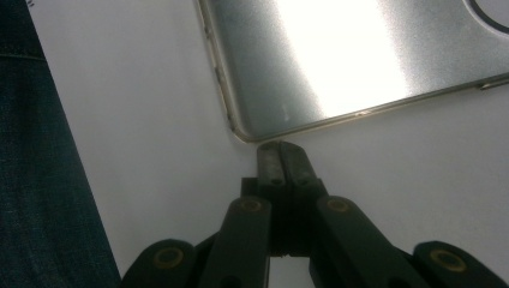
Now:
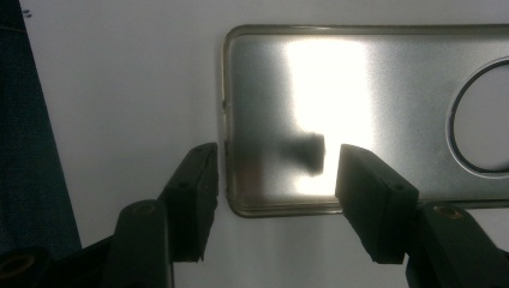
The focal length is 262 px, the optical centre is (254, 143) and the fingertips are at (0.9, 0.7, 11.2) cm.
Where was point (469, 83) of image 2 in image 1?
out of view
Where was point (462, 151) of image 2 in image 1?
[494, 17]
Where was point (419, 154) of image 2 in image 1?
[439, 33]
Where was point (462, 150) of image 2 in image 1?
[493, 16]
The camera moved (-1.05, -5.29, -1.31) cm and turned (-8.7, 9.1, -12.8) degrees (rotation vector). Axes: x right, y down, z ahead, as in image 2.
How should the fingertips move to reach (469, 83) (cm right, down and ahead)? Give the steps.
Match in image 1: out of view, so can't triangulate
Depth by eye ≈ 12.4 cm
Right of the camera = (x - centre x) × depth / focal length = (469 - 254) × 12.4 / 262 = 10.2 cm
Down from the camera = (y - centre y) × depth / focal length = (83 - 143) × 12.4 / 262 = -2.8 cm
Offset = (right, down, depth) - fingertips = (10.2, -2.8, 12.4) - (0.9, 0.7, 11.2) = (9.3, -3.5, 1.2) cm
Between the fingers? no
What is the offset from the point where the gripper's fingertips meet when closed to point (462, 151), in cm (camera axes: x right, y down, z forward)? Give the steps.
Match in image 1: (494, 17)
Lens distortion: small
Without the rotation = (494, 17) rotated by (8.7, -9.1, 12.8) degrees = (463, 35)
Disparity in y = 35 - 151 = -116 px
Pixels from centre = 35 - 143 = -108 px
Depth = (focal length × move down - pixels from centre × move ahead) / disparity = (262 × (-5.29) - (-108) × (-1.31)) / (-116) = (-1385.98 - 141.48) / (-116) = -1527.46 / (-116) = 13.2 cm
Right of the camera = (x - centre x) × depth / focal length = (462 - 254) × 13.2 / 262 = 10.5 cm
Down from the camera = (y - centre y) × depth / focal length = (151 - 143) × 13.2 / 262 = 0.4 cm
Offset = (right, down, depth) - fingertips = (10.5, 0.4, 13.2) - (0.9, 0.7, 11.2) = (9.6, -0.3, 2.0) cm
Between the fingers? no
